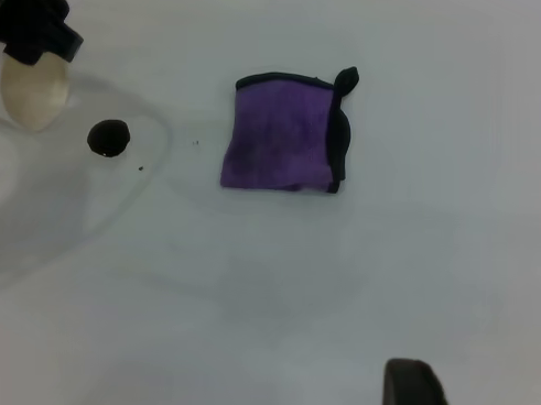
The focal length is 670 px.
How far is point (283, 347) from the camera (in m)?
0.499
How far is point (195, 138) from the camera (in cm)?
60.5
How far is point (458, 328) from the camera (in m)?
0.500
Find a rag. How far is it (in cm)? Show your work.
Location: (281, 148)
Endpoints: (234, 125), (350, 130)
Span in pixels = √((350 − 234)² + (130 − 125)²) = 116 px
Actual span ≈ 10.4 cm
Depth = focal length × actual span / span in pixels = 670 × 10.4 / 116 = 60.1 cm
